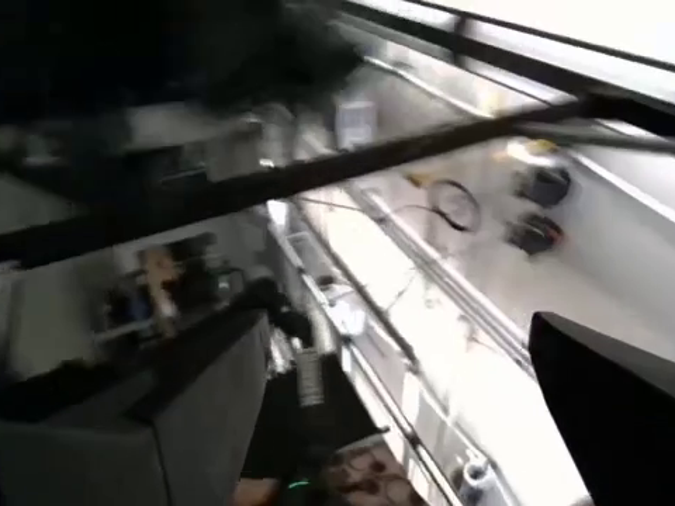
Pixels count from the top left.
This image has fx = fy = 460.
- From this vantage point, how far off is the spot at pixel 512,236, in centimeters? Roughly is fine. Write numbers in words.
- two hundred ninety-eight centimetres
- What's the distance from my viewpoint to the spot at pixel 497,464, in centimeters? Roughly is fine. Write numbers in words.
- three hundred sixty-three centimetres
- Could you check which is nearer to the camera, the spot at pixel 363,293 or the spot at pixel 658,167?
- the spot at pixel 658,167
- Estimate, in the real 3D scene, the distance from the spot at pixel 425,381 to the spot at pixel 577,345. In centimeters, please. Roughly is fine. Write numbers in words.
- four hundred thirty-eight centimetres
